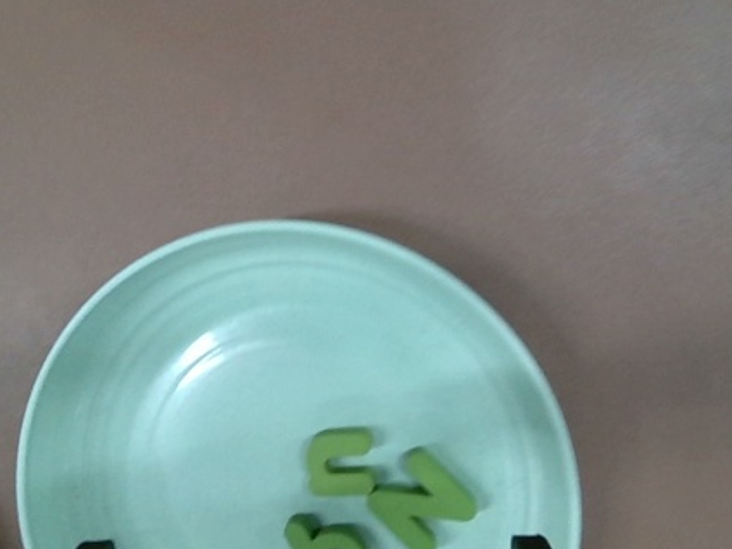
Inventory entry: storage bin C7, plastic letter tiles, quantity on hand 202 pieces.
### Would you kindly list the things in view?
A plate, green letter-shaped pieces, a brownish surface, dark gripper tips

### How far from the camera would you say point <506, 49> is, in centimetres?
23.6

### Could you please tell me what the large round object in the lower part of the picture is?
A pale green plate

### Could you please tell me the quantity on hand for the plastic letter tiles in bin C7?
202 pieces

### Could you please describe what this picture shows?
A pale green plate holding a few green letter-shaped pieces sits on a plain brownish surface, seen from above.

